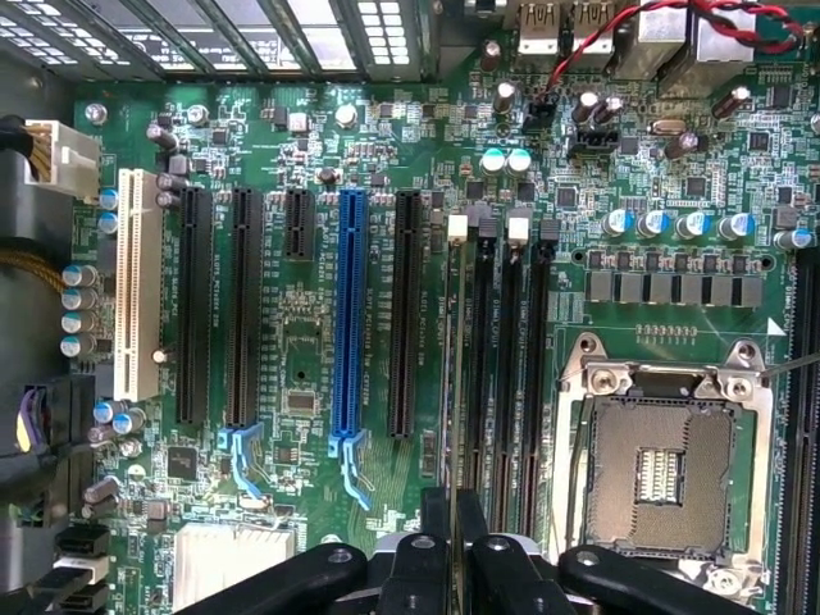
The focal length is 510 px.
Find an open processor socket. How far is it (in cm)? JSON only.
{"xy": [666, 474], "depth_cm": 18.4}
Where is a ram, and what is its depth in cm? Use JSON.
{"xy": [454, 385], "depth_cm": 18.8}
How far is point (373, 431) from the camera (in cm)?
19.4
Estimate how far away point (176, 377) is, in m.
0.19
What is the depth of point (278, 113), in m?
0.19
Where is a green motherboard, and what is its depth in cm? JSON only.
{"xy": [306, 346], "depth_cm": 19.5}
